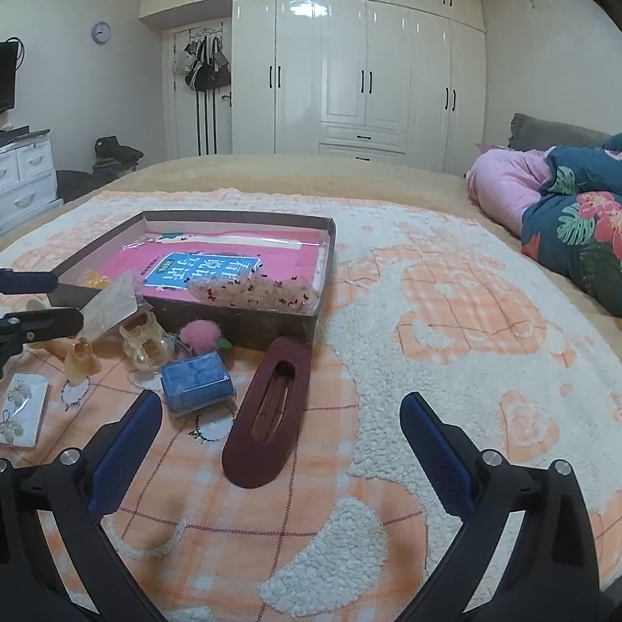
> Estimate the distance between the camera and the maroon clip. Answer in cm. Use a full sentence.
The camera's distance to the maroon clip comes out to 16.0 cm.
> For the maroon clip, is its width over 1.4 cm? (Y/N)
Y.
